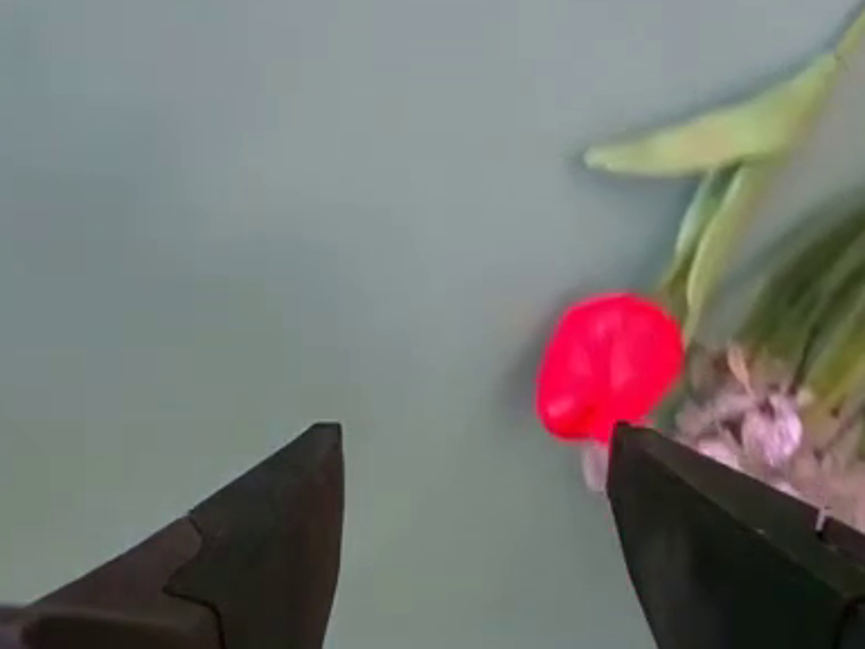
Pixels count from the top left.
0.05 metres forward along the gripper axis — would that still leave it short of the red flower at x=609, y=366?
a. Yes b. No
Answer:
a
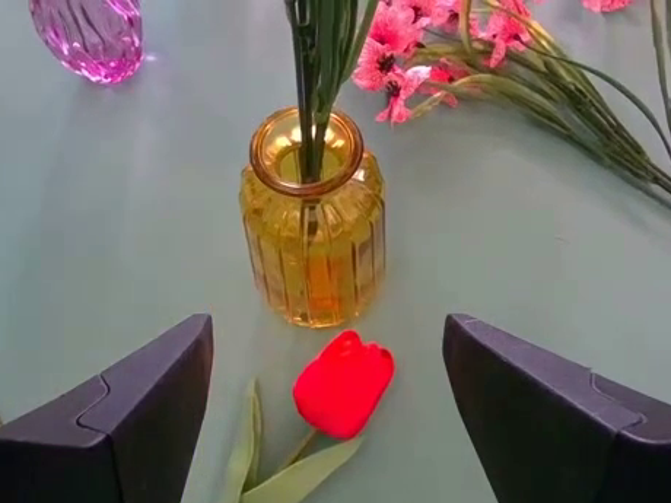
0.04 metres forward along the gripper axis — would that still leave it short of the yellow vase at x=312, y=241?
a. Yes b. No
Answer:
a
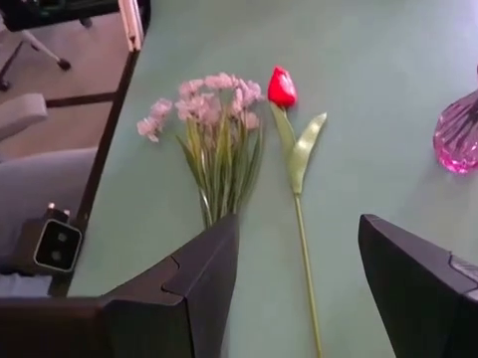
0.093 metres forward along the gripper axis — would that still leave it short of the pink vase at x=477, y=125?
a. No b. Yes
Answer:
b
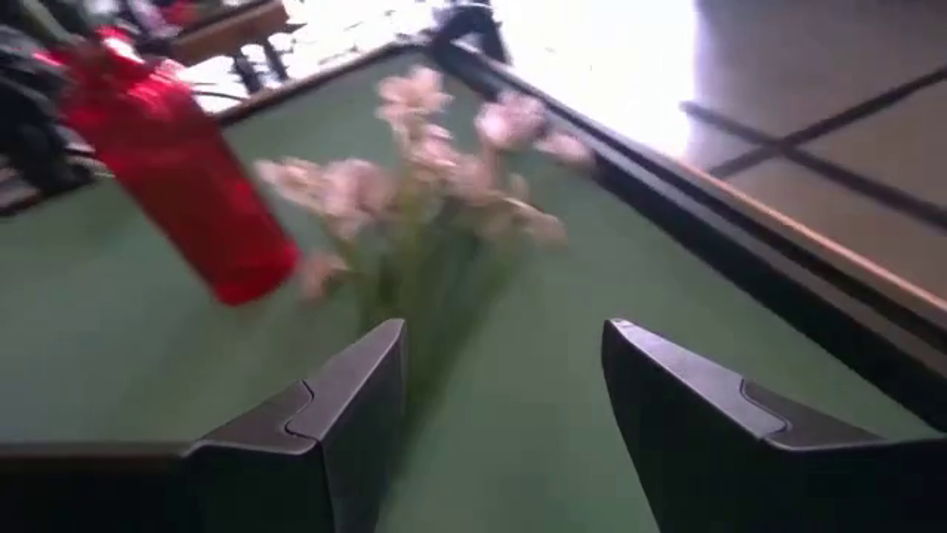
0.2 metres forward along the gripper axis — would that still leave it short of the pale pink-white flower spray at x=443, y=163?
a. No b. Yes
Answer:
a
